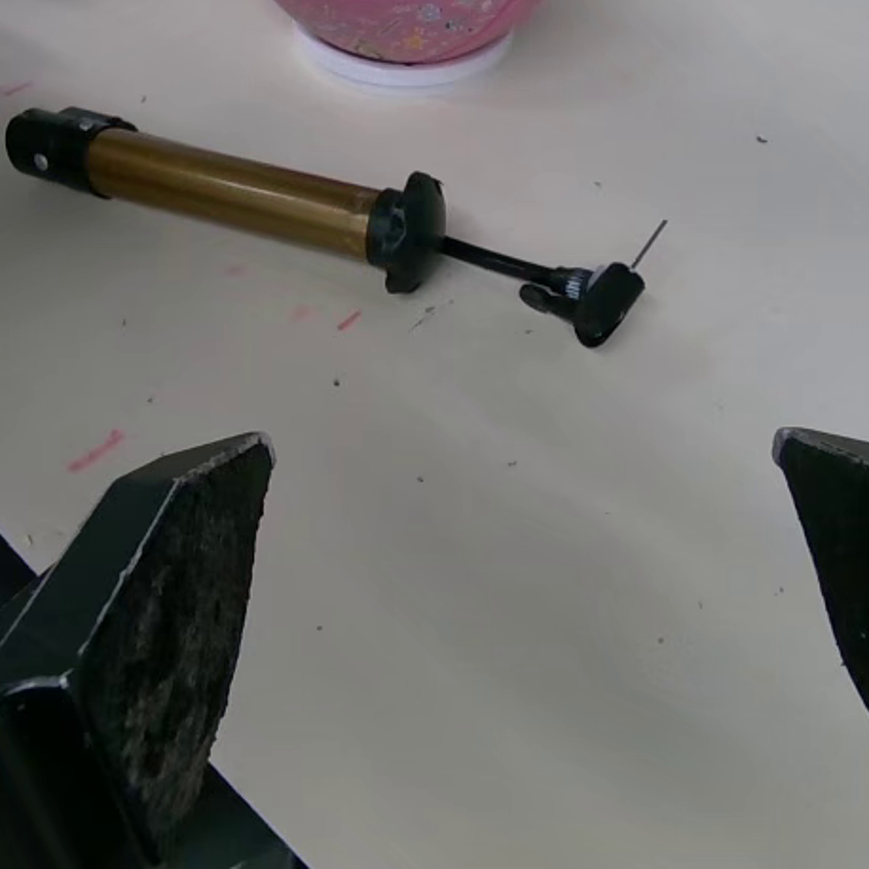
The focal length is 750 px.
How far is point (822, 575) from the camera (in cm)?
9.2
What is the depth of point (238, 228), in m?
0.29
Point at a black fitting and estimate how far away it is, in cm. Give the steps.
Location: (46, 143)
Endpoints: (55, 181), (77, 108)
Apparent span = sqrt((77 - 55)**2 + (181 - 108)**2) = 76 px
Physical span ~ 3.1 cm
Depth = focal length * physical span / apparent span = 750 * 3.1 / 76 = 30.6 cm
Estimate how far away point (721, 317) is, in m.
0.29
